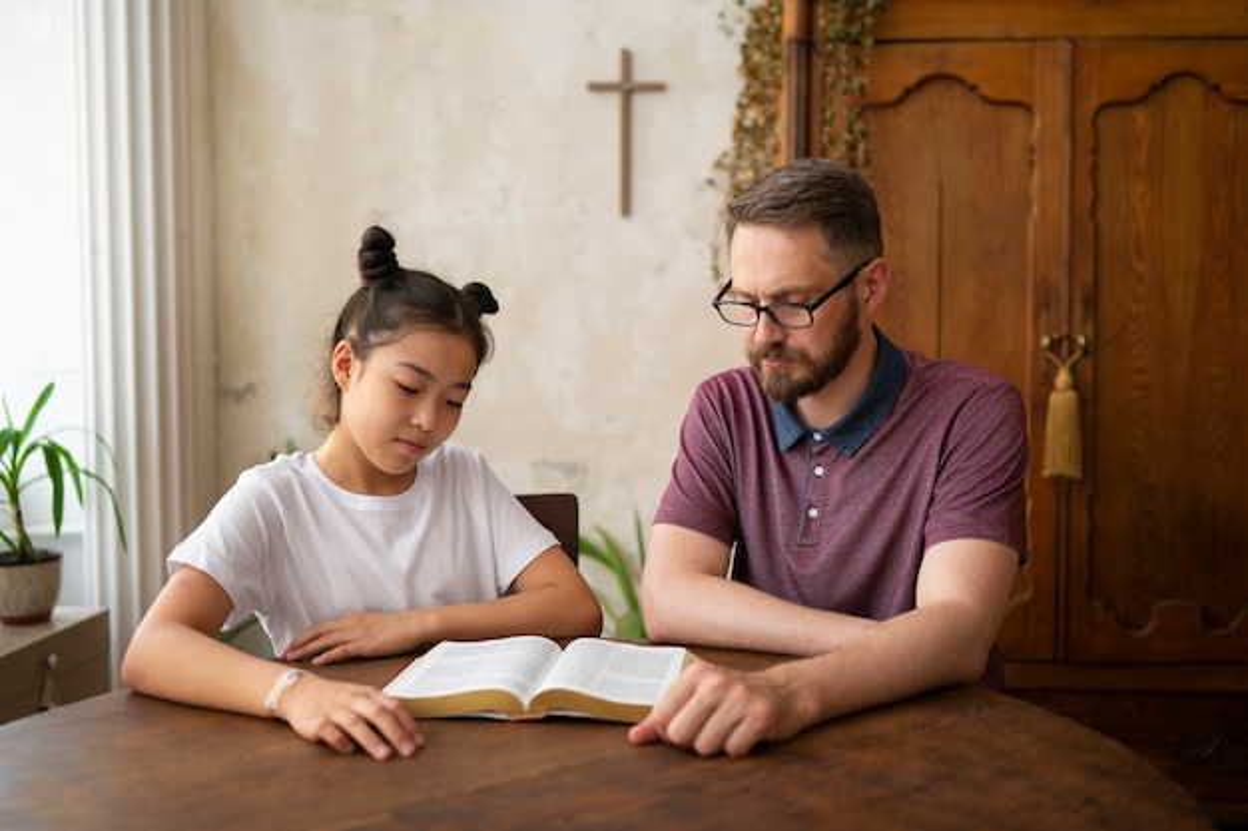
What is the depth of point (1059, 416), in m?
3.254
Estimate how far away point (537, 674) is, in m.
1.554
